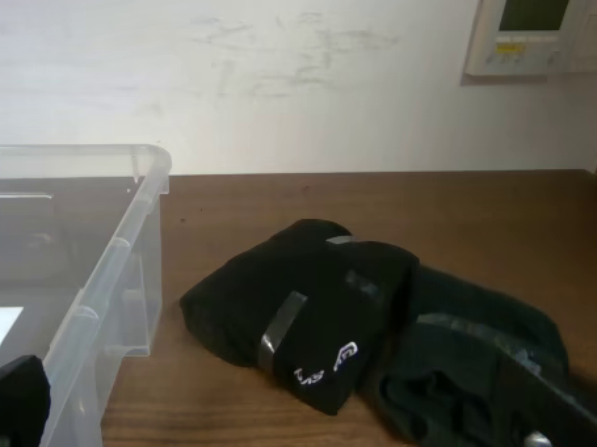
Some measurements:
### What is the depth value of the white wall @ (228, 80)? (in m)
0.554

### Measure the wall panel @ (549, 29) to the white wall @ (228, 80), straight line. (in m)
0.412

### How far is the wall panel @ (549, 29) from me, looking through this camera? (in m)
0.575

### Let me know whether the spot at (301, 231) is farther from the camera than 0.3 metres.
yes

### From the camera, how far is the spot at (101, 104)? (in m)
0.541

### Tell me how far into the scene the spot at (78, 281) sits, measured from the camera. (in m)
0.356

